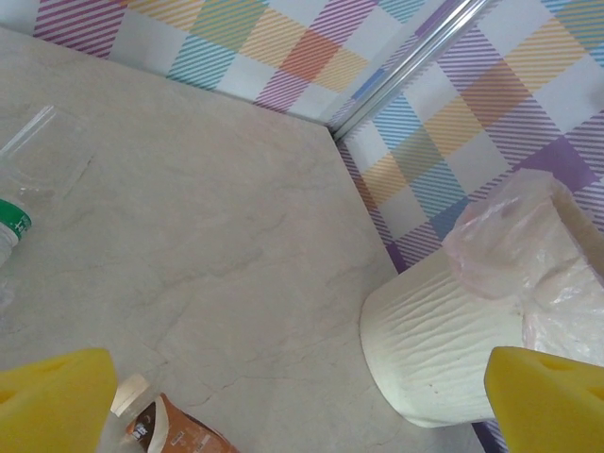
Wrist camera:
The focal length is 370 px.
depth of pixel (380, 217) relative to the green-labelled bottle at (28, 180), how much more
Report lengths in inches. 20.3
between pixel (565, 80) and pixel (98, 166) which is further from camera pixel (565, 80)
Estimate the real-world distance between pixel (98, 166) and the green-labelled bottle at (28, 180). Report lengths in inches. 4.5
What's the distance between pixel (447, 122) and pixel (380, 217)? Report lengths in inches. 9.3
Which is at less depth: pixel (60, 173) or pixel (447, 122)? pixel (60, 173)
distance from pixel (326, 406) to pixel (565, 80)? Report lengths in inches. 24.1
